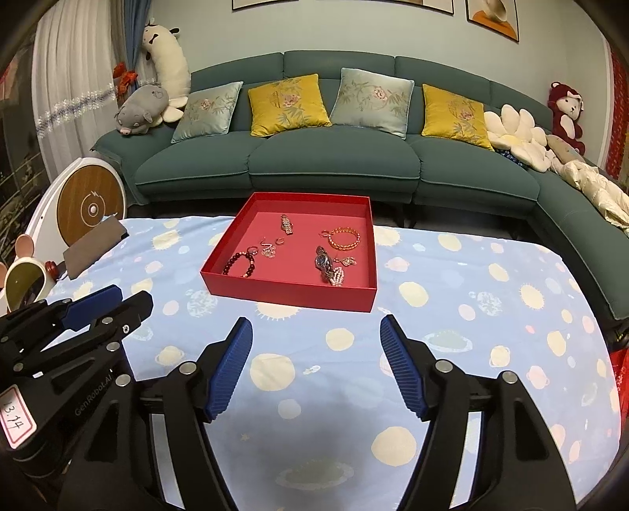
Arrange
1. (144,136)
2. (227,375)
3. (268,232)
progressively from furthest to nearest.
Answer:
(144,136) > (268,232) > (227,375)

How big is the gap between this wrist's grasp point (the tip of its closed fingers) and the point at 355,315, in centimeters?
20.1

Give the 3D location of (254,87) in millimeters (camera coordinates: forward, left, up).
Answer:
(1207, 372, 1035)

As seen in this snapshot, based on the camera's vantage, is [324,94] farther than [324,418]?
Yes

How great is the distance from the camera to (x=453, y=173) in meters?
0.84

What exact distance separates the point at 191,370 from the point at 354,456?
0.695 feet

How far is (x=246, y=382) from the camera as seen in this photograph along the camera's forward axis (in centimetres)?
24.6

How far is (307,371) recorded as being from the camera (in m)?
0.26

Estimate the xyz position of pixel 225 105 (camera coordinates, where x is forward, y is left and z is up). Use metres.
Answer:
(1.151, 0.522, 0.877)

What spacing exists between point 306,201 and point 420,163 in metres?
0.64

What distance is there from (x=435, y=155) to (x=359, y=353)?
94.5 cm

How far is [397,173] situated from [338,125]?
50.0cm

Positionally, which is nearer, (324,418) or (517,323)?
(324,418)

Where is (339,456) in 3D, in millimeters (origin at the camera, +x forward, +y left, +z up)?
(180, -25, -202)

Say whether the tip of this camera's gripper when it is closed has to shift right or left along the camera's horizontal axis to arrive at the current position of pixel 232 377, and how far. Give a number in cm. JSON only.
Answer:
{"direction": "left", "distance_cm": 3.3}

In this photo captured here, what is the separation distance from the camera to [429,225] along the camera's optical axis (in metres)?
1.15

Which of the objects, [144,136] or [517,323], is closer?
[517,323]

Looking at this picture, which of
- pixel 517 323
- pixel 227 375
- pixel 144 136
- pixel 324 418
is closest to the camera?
pixel 227 375

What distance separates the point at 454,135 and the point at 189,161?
4.419ft

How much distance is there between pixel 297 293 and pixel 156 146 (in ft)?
4.67

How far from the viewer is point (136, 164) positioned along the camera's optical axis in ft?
3.33

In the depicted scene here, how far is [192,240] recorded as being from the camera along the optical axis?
45.6 centimetres

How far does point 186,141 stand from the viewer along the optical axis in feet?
3.79

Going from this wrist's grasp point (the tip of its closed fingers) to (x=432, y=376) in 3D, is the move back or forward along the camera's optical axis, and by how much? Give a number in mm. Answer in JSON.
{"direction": "back", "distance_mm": 63}

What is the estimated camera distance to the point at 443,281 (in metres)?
0.35

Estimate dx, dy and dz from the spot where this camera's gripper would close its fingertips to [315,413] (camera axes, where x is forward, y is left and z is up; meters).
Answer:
(0.090, 0.001, -0.133)

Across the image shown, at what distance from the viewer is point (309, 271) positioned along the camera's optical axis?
38.3cm
